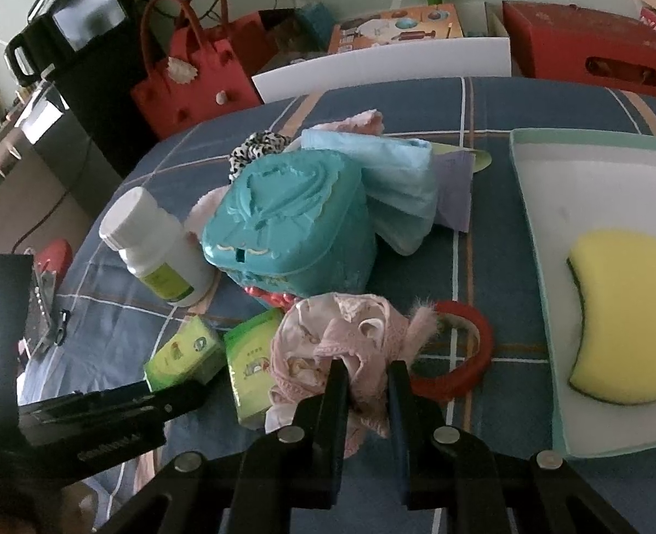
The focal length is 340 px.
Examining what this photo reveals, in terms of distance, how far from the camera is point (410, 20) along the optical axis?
1.503 ft

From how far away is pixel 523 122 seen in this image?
0.268m

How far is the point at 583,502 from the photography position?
0.136 feet

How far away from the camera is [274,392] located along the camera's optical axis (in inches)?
5.76

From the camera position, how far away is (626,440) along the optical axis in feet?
0.343

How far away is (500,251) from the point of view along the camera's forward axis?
200 mm

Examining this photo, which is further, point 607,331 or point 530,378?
point 530,378

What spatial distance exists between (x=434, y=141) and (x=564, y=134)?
0.397ft

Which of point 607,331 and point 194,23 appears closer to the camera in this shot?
point 607,331

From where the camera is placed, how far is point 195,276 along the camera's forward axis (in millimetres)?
262

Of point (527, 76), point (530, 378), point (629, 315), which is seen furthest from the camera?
point (527, 76)

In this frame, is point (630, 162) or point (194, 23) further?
point (194, 23)

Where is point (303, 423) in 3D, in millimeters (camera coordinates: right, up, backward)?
(-8, -44, -88)

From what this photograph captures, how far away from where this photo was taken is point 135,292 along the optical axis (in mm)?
313

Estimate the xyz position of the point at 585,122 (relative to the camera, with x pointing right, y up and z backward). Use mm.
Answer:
(255, 152, -245)

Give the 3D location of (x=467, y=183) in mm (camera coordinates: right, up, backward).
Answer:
(96, 59, -216)

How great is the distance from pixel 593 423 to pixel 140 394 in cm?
28.3

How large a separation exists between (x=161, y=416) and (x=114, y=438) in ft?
0.127

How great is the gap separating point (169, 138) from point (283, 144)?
0.395 m

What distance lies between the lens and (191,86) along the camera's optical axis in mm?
546

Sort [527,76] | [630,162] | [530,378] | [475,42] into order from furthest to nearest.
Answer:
[527,76]
[475,42]
[630,162]
[530,378]

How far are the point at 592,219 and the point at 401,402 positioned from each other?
203mm

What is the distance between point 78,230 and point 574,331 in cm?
108.7
